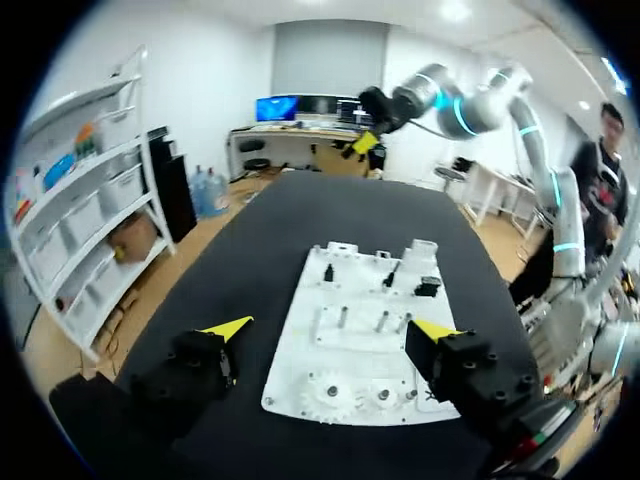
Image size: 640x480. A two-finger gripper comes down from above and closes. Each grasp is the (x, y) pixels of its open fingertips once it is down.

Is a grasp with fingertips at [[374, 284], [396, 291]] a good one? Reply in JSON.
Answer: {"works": true}

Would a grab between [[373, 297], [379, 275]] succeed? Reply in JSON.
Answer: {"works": false, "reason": "slips"}

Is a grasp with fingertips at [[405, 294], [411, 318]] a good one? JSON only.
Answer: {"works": false, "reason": "misses"}

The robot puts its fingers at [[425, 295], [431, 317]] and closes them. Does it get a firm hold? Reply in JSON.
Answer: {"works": false, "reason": "finger_hits_object"}

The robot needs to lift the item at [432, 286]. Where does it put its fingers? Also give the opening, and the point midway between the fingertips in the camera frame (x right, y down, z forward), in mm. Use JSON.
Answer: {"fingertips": [[419, 282], [427, 303]], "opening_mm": 46, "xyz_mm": [150, 77, 309]}

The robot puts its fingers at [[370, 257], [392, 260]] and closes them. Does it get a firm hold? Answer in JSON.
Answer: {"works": true}

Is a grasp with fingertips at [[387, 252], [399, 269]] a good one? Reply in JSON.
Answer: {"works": false, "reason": "slips"}

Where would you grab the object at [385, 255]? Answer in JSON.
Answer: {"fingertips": [[370, 260], [393, 261]]}

